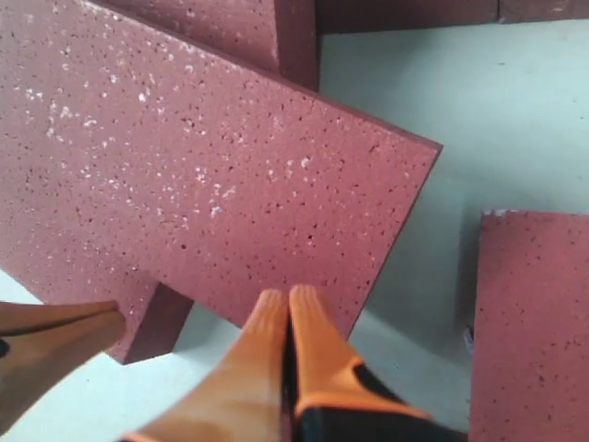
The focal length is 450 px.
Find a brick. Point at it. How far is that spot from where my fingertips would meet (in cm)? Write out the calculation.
Where the fingertips would meet: at (290, 322), depth ≈ 12.0 cm
Brick: at (234, 184), depth ≈ 21.4 cm
Ahead = object depth - fingertip depth = 21.4 - 12.0 = 9.4 cm
Right of the fingertips ≈ -2.7 cm
Down from the fingertips ≈ -4.0 cm
Total distance = √(ahead² + right² + down²) = √(9.4² + (-2.7)² + (-4.0)²) = 10.6 cm
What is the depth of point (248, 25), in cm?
23.3
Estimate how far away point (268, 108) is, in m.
0.202
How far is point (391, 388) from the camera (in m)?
0.273
